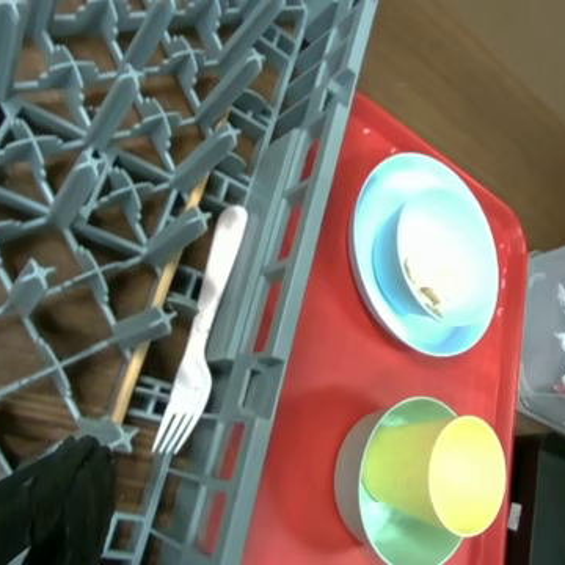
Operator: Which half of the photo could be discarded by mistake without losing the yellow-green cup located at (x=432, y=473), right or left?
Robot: left
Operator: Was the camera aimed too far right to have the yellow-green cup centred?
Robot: no
